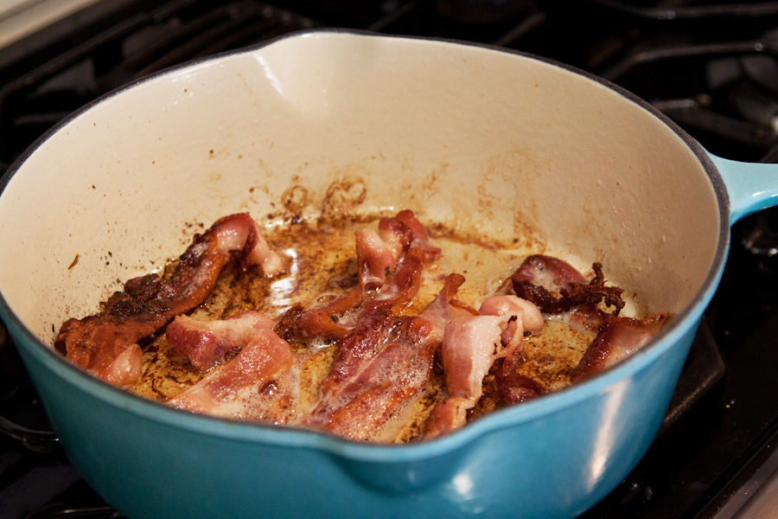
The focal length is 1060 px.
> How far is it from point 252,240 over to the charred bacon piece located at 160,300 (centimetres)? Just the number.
4.2
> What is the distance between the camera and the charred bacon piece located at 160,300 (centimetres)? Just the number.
39.5
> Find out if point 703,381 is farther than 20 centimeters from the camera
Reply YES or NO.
YES
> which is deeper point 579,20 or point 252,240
point 579,20
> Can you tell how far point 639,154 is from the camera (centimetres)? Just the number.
38.0
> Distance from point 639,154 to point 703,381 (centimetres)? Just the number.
8.4
